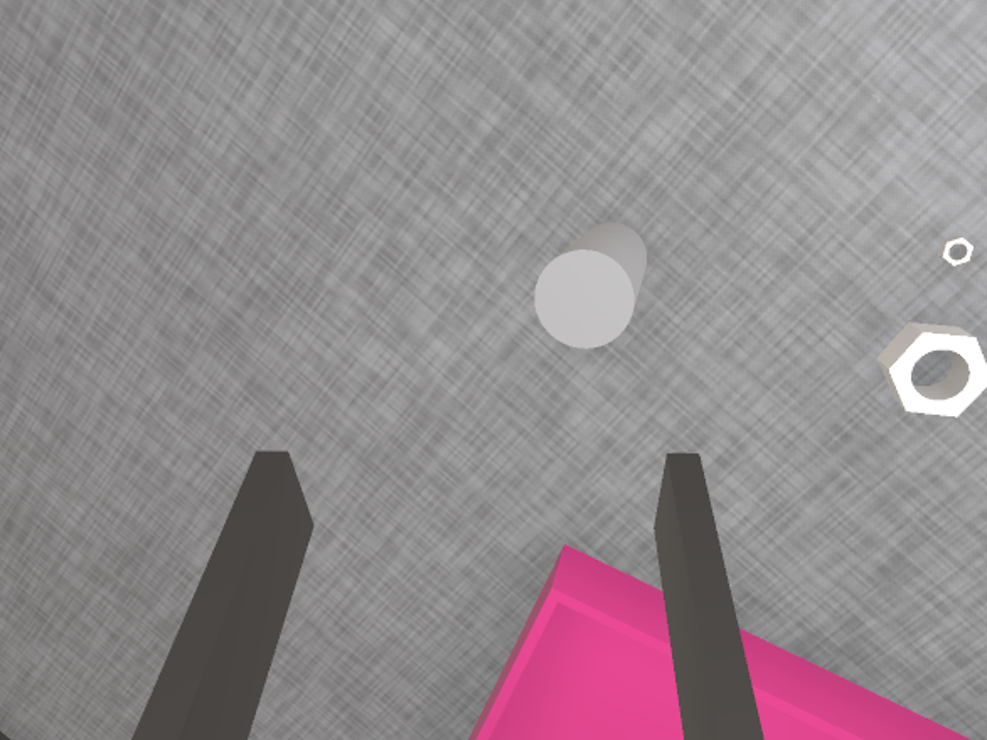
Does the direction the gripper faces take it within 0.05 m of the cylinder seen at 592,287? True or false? True
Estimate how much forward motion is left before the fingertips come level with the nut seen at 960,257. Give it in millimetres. 155 mm
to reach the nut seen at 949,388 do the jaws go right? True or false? True
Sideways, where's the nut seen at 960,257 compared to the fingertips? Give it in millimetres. Right by 171 mm
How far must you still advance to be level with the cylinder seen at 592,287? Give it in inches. 3.9 in
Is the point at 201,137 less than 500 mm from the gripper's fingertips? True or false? True
